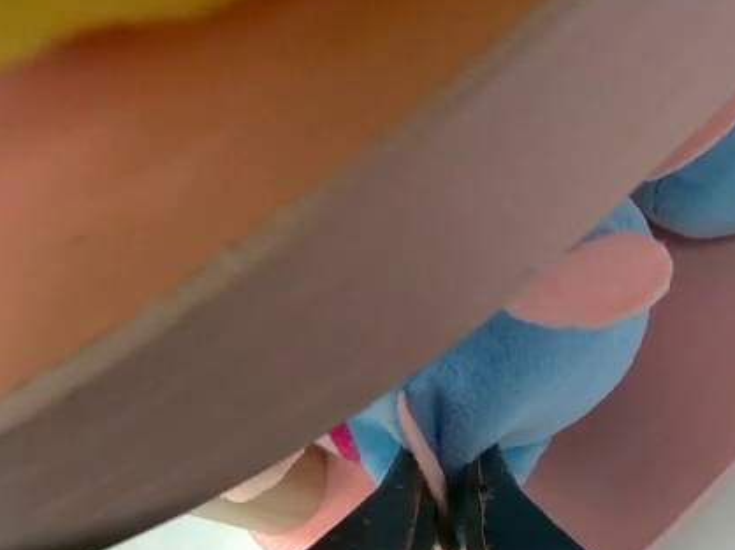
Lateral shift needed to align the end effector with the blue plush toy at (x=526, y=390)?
0.013m to the right

